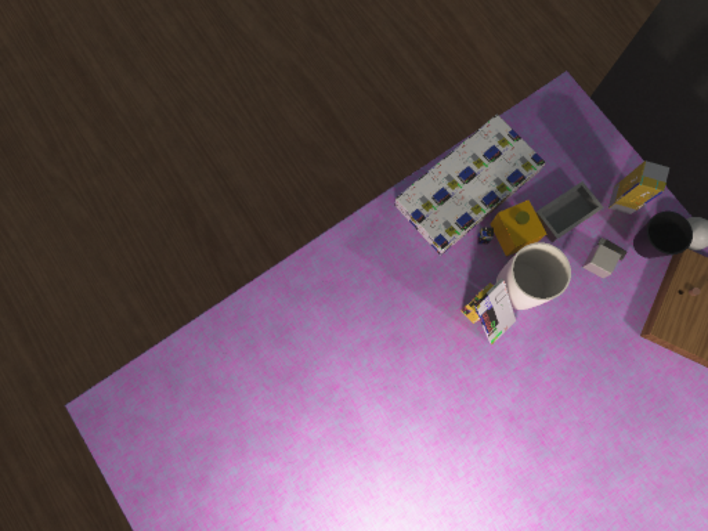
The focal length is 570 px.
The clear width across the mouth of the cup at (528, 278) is 8.4 cm.
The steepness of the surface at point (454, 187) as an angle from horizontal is 0 deg.
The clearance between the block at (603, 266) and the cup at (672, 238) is 3.8 cm.
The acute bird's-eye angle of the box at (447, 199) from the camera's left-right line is 40 deg.
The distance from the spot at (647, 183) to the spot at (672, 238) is 13.8 cm.
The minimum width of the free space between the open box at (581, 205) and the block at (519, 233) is 1.7 cm.
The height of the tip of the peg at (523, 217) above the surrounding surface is 0.8 cm.
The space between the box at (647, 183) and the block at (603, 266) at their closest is 8.1 cm.
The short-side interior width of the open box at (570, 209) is 4.7 cm.
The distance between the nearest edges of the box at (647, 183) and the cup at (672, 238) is 2.3 cm.
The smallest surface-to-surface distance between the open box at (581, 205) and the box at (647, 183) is 2.2 cm.
